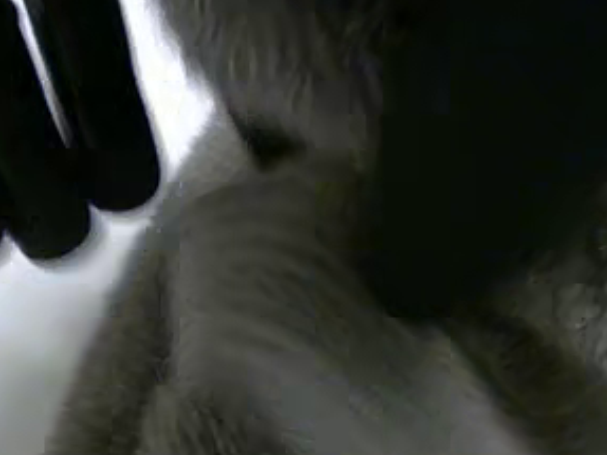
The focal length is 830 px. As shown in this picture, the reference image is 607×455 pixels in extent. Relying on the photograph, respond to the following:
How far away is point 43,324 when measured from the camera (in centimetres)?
20.2

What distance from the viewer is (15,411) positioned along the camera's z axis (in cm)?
17.8

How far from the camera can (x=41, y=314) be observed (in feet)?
0.676

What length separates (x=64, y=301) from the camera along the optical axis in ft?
0.683
